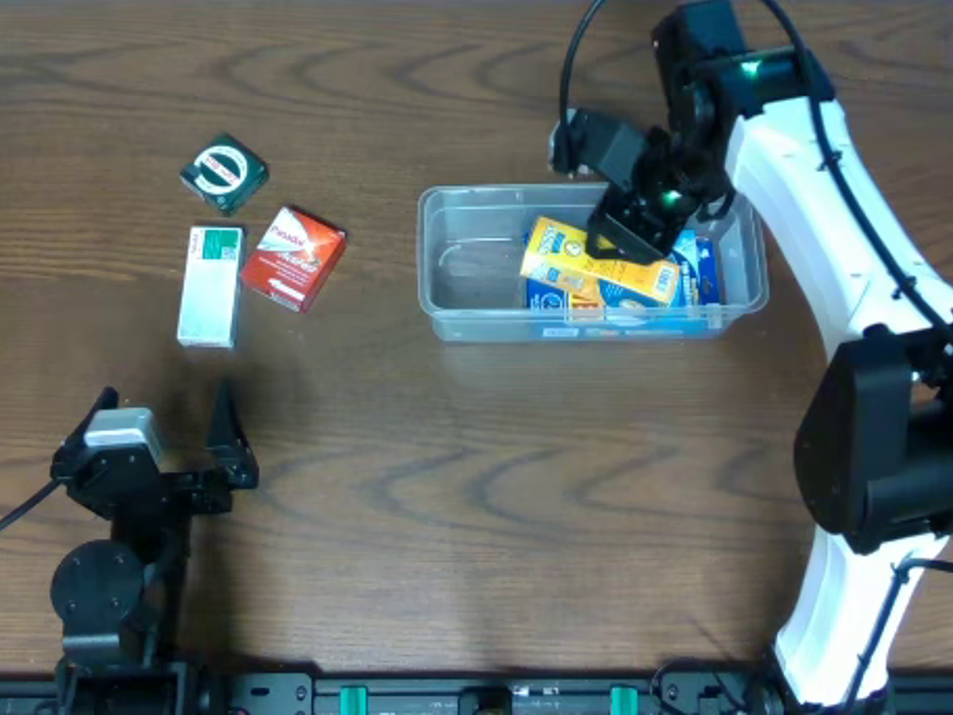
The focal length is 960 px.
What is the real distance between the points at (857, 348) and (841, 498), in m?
0.088
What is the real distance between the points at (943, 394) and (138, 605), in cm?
49.5
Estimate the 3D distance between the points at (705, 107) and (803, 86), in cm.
6.0
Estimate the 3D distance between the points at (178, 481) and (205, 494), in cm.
2.4
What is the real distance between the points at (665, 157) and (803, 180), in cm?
17.9
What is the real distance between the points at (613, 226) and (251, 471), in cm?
34.4
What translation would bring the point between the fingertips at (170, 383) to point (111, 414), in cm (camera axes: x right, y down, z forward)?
-4.6, 2.5, -0.1
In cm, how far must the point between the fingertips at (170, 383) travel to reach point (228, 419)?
7.7
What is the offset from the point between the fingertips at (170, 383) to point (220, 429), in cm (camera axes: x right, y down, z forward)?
5.2, 3.2, -5.3
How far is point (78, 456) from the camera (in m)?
0.704
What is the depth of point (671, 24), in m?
0.701
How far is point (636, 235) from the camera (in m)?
0.758
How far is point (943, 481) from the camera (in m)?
0.508
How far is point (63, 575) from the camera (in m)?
0.596
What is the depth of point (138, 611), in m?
0.603
